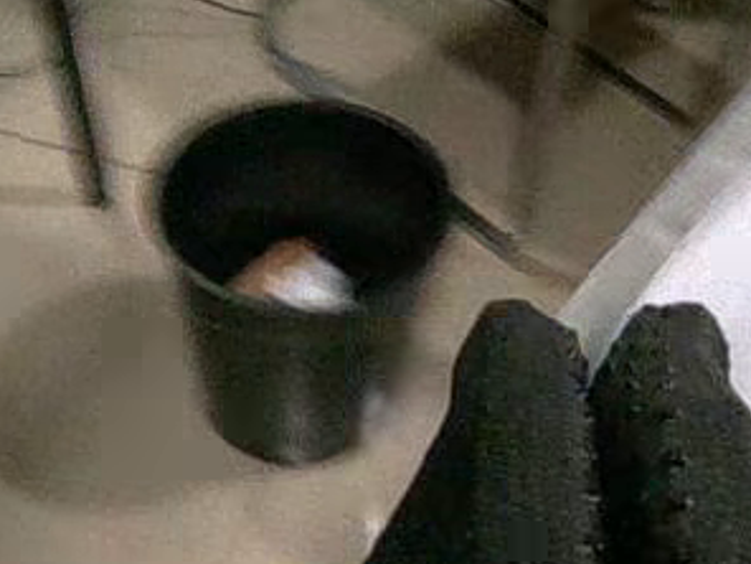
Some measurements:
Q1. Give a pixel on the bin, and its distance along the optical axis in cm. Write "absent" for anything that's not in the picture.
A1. (x=303, y=265), 97.9 cm

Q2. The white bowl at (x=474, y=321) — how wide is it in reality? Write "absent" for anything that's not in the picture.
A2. absent

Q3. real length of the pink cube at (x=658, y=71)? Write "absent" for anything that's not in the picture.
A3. absent

